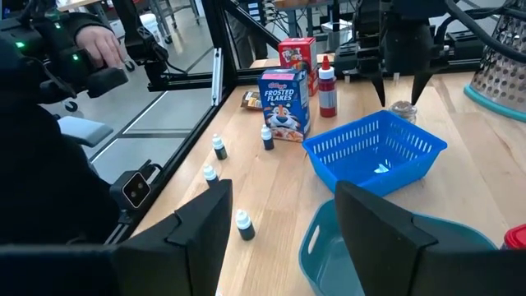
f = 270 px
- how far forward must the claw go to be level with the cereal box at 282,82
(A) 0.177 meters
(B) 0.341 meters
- (B) 0.341 meters
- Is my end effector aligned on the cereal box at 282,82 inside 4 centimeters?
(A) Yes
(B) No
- (A) Yes
